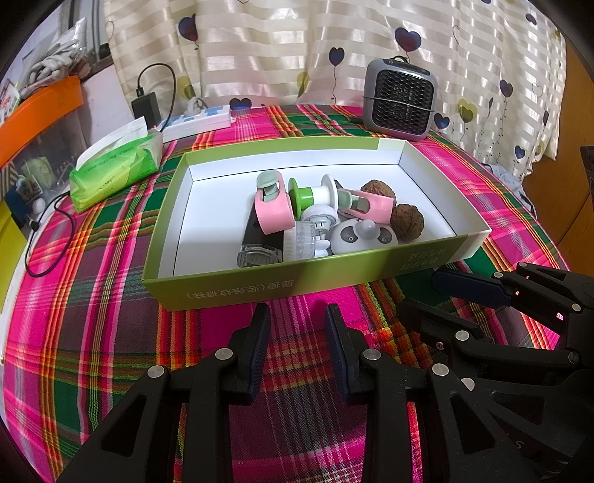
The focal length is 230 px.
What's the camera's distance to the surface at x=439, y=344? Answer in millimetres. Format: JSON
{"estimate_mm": 87}
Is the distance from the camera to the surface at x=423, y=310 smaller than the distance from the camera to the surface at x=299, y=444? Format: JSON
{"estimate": false}
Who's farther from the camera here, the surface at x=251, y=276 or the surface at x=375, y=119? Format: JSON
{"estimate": "surface at x=375, y=119"}
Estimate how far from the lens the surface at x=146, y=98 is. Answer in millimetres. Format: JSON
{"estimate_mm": 254}
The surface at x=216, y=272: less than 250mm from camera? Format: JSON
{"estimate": true}
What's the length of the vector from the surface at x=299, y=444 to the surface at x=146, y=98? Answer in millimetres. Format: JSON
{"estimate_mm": 462}
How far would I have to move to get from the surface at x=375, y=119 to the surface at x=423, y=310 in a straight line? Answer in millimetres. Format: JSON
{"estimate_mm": 315}
